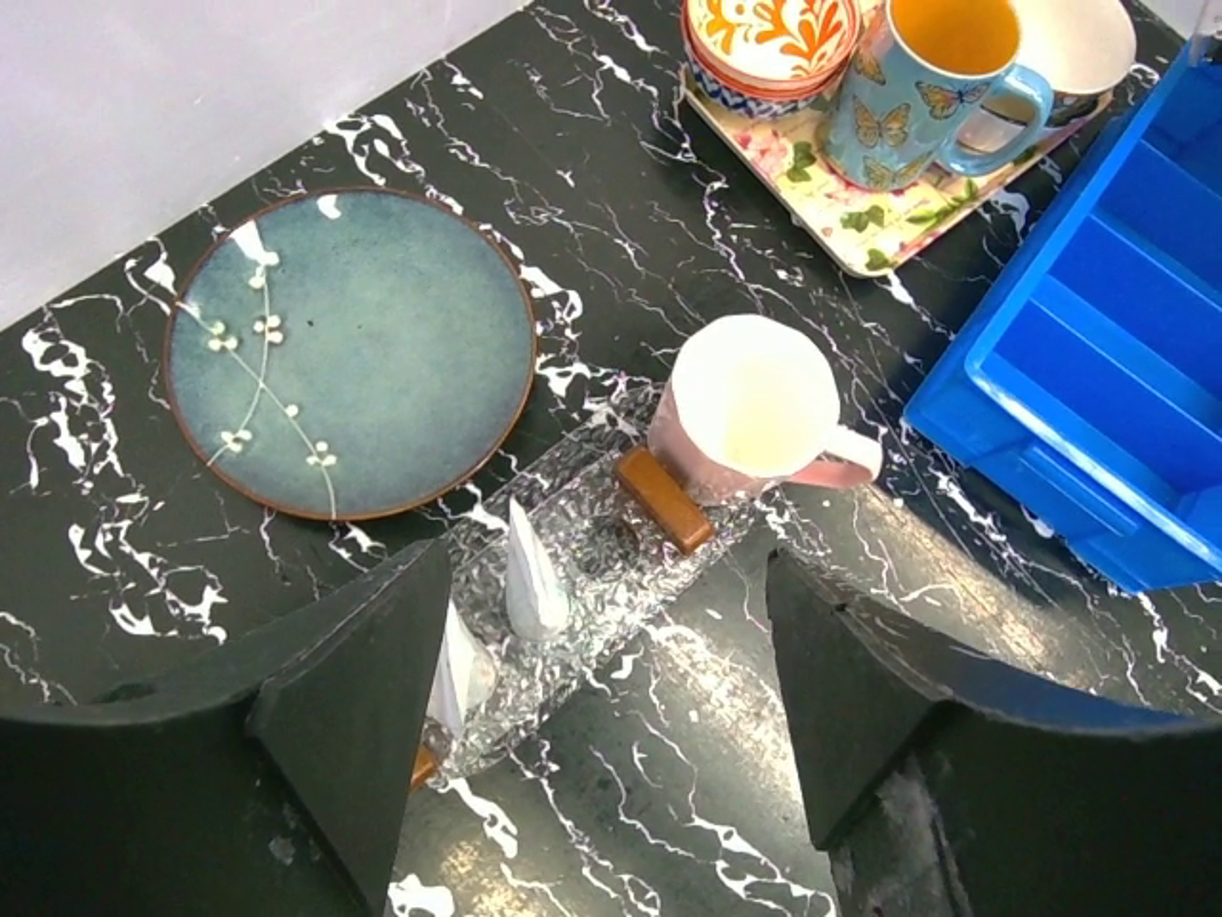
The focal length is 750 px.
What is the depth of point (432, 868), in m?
0.390
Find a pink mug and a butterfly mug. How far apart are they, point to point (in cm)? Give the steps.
Pink mug: at (749, 411), depth ~ 35.6 cm
Butterfly mug: at (909, 67), depth ~ 43.1 cm
Gap in the image plane ~ 23.3 cm
Depth gap = 43.1 - 35.6 = 7.5 cm
Straight-line distance = sqrt(gap in the image plane**2 + depth gap**2) = sqrt(23.3**2 + 7.5**2) = 24.5 cm
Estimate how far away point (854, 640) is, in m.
0.096
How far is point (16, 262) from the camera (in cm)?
41.5
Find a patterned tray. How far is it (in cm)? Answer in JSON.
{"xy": [871, 230], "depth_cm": 52.9}
